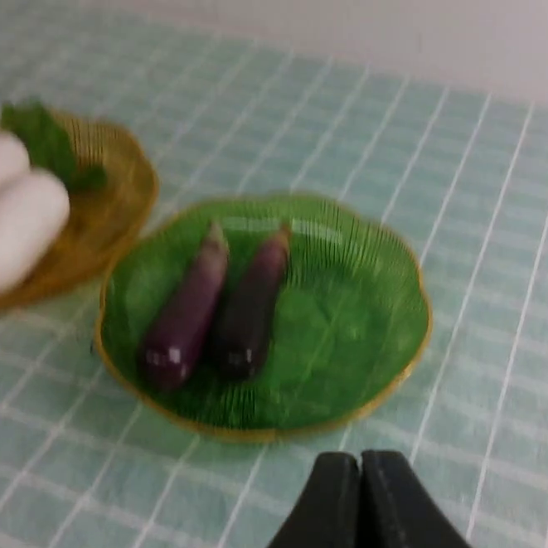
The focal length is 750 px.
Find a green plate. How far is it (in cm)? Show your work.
Position in the image: (351, 326)
Edge pixels: (96, 328), (430, 308)
Apparent size = √((430 − 96)² + (328 − 308)²) = 335 px
Actual size ≈ 24.7 cm
Depth = focal length × actual size ÷ apparent size = 750 × 24.7 ÷ 335 = 55.3 cm
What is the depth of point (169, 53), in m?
0.889
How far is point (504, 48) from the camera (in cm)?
81.4
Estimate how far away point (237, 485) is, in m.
0.496
